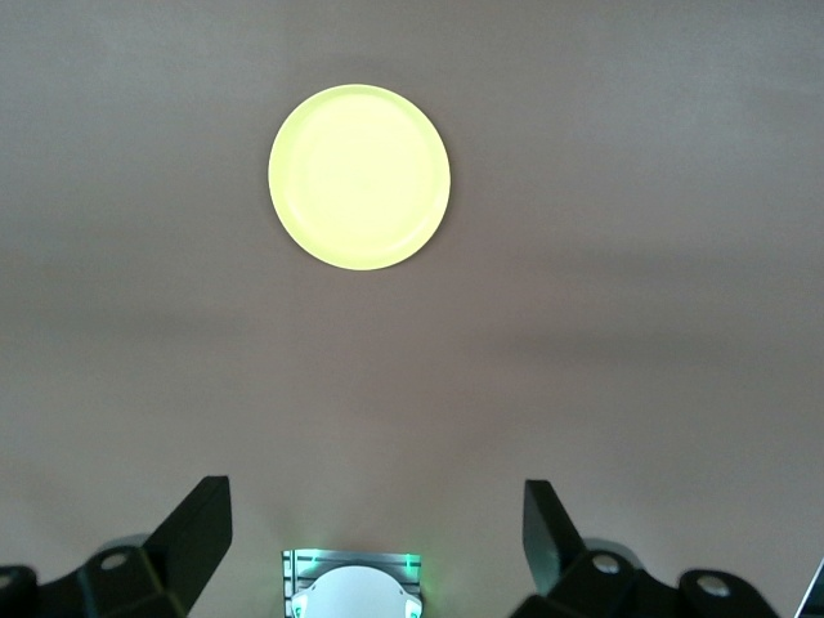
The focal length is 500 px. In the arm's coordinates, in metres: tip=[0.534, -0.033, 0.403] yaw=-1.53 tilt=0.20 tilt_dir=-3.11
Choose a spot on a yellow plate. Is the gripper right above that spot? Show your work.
Yellow plate: pixel (358, 164)
Spot straight below the gripper: (402, 251)
Error right in the picture ≈ -0.044 m
Error up in the picture ≈ 0.091 m
Picture right, in the arm's axes = (cos(yaw), sin(yaw)) = (cos(-1.53), sin(-1.53)) = (0.041, -0.999)
Picture up, in the arm's axes = (-sin(yaw), cos(yaw)) = (0.999, 0.041)
Move = error right * picture right + error up * picture up = -0.044 * (0.041, -0.999) + 0.091 * (0.999, 0.041) = (0.089, 0.048) m
Goal = tip + move = (0.534, -0.033) + (0.089, 0.048) = (0.623, 0.015) m
Length of the move = sqrt(0.089^2 + 0.048^2) = 0.101 m
Lined up (within 0.02 m)? 0.101 >= 0.02, so no
